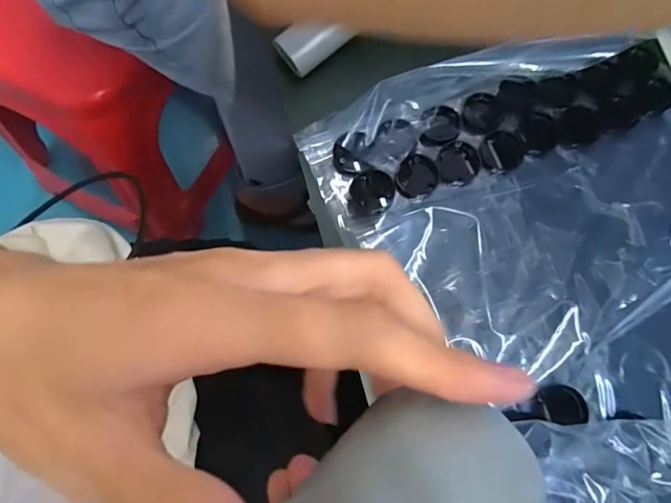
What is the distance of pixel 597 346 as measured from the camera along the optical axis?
0.298 metres

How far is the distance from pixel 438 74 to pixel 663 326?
22.4 cm

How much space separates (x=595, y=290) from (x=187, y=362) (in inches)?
11.40

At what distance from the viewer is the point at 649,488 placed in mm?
272

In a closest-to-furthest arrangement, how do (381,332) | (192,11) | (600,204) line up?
(381,332)
(600,204)
(192,11)

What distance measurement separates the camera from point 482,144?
328 millimetres

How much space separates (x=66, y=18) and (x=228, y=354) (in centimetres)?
52.8

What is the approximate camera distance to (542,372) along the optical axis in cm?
27.9

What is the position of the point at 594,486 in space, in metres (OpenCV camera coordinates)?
(0.148, 0.134, 0.264)

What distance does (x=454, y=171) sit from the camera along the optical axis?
1.050ft

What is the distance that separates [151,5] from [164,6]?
0.044ft

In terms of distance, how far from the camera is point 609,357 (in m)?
0.300

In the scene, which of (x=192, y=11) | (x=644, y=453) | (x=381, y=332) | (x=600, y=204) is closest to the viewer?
(x=381, y=332)

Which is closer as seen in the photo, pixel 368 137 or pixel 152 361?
pixel 152 361

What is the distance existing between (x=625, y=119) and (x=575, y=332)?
0.569 feet

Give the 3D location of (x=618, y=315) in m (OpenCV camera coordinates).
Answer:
(0.187, 0.042, 0.305)

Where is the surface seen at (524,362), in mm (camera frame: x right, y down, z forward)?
(113, 66, 277)

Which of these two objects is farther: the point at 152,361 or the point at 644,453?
the point at 644,453

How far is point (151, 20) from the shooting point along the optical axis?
0.480m

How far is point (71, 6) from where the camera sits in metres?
0.465

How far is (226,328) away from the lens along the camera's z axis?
0.110 meters

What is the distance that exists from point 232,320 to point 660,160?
0.352 m

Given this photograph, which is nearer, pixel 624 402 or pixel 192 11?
pixel 624 402
